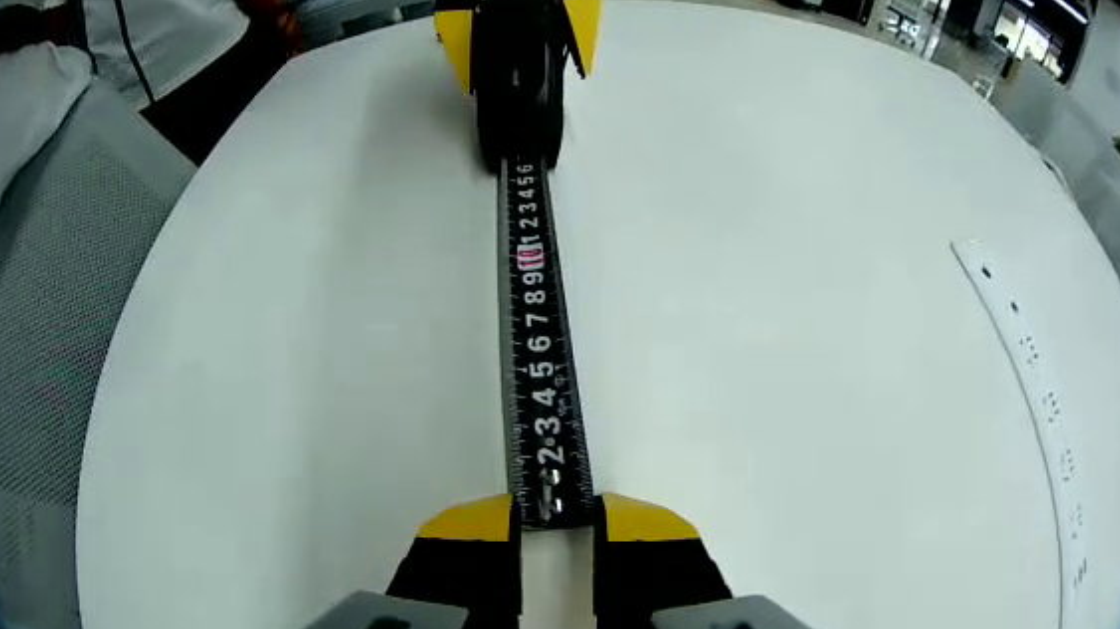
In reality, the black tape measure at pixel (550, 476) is 0.024 metres wide.
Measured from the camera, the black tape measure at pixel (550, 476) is 0.115 metres away.
